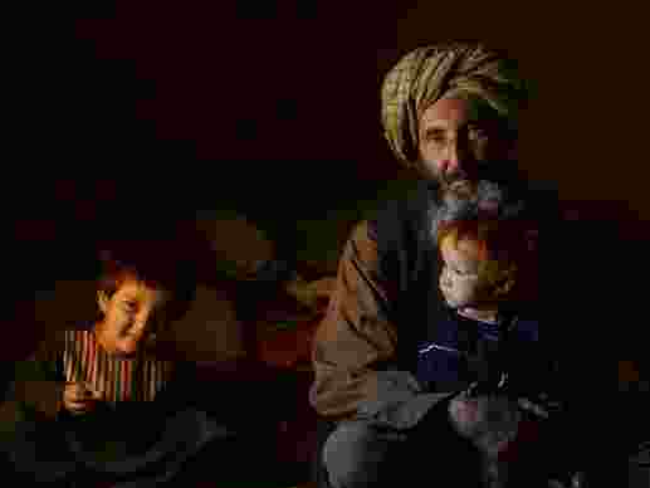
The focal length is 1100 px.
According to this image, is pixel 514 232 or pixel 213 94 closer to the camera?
pixel 514 232

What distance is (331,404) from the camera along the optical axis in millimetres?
3166

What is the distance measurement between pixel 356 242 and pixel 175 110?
1.34 m

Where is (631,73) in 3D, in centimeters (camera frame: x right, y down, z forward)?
(131, -73, 467)

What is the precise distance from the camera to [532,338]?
3097 mm

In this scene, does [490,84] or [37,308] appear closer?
[490,84]

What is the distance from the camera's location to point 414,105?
3.35m

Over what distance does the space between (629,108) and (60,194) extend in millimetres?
2391

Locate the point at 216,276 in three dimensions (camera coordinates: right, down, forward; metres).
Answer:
(-0.40, 0.12, 4.05)

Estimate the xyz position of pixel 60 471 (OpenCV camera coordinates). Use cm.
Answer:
(-77, 67, 324)

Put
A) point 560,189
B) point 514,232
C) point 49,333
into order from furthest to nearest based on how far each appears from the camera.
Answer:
point 560,189, point 49,333, point 514,232

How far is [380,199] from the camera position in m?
4.46

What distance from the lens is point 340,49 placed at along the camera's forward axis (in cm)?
444

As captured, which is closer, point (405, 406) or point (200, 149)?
point (405, 406)

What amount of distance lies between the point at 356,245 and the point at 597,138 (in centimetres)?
177

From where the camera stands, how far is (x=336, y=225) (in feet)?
14.4

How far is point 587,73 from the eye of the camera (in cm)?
463

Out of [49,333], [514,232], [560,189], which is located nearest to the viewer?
[514,232]

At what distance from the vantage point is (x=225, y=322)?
3.90 metres

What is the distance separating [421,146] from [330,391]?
0.79m

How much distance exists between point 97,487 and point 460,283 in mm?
1264

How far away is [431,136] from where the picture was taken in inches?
128

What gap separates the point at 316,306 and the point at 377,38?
3.77 feet
